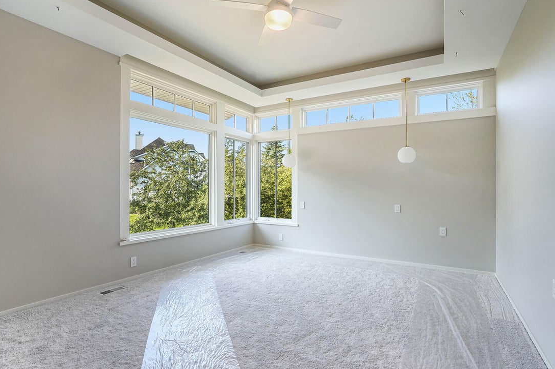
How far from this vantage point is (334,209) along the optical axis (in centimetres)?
487

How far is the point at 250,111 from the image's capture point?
18.6 ft

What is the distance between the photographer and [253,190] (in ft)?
18.8

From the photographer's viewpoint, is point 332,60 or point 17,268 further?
point 332,60

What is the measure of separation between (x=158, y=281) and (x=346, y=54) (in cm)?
369

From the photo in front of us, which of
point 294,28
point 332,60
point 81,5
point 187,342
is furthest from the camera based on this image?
point 332,60

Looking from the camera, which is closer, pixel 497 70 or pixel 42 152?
pixel 42 152

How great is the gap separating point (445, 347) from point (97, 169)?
3.62 meters

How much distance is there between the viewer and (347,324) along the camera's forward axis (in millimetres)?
2443

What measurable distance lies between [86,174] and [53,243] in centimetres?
74

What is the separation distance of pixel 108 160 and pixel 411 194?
3970 mm

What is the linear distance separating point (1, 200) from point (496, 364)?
3.97 m

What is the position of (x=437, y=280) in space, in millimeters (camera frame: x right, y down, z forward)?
(1945, 1168, 3571)

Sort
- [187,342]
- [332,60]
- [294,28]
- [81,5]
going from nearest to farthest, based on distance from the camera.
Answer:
[187,342] → [81,5] → [294,28] → [332,60]

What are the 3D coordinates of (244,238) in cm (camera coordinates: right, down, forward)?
(-60, 100, 551)

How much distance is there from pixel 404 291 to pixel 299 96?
10.8 feet

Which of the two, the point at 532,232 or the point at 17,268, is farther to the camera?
the point at 17,268

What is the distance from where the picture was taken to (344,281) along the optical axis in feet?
11.7

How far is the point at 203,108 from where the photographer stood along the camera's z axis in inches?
187

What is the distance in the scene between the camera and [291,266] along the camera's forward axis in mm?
4252

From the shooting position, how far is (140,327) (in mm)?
2405

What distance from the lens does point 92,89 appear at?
3.22 meters

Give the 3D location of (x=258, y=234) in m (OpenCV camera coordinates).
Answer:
(-0.36, 0.96, 5.67)
